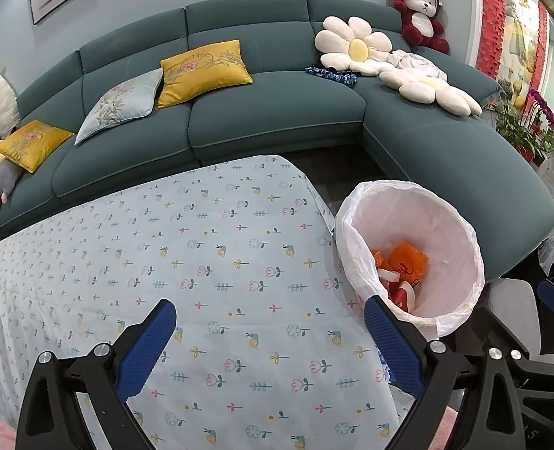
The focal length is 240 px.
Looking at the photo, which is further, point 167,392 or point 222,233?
point 222,233

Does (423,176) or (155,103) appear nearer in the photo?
(423,176)

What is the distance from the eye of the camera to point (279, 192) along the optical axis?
0.411m

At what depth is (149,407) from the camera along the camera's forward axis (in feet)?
0.631

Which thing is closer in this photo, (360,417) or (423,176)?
(360,417)

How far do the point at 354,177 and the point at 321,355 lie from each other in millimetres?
990

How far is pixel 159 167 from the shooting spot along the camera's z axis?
2.638 ft

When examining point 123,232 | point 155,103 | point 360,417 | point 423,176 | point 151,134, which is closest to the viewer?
point 360,417

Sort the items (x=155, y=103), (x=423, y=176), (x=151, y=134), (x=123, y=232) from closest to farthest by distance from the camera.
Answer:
1. (x=123, y=232)
2. (x=423, y=176)
3. (x=151, y=134)
4. (x=155, y=103)

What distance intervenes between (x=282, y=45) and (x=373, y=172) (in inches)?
33.58

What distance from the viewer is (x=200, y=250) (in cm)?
34.1

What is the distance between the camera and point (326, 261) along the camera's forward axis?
318 mm

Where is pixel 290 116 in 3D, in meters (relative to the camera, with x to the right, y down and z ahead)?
(0.050, -0.393, 0.795)

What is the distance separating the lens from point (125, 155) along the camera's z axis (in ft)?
2.406

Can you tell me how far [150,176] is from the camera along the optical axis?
2.684ft

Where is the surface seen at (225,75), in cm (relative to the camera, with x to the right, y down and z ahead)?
(-20.9, -62.4, 82.9)

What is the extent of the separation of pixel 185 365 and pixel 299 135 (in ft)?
2.711

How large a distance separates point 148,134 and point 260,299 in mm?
781

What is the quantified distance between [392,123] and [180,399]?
36.00 inches

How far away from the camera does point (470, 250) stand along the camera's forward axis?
29.3 cm

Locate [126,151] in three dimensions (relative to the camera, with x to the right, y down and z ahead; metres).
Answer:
(-0.563, -0.280, 0.731)

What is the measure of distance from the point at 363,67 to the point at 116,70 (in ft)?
4.519

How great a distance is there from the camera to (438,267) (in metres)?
0.377
